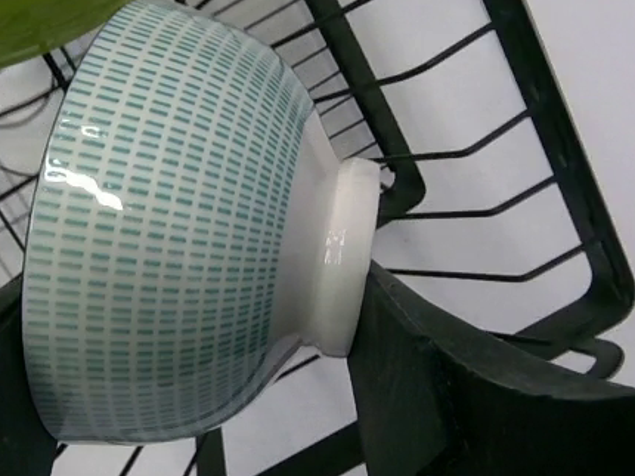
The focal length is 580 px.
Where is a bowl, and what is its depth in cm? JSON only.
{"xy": [198, 241], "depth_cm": 10.1}
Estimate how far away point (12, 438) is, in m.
0.099
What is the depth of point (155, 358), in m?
0.103
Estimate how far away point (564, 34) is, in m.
0.406
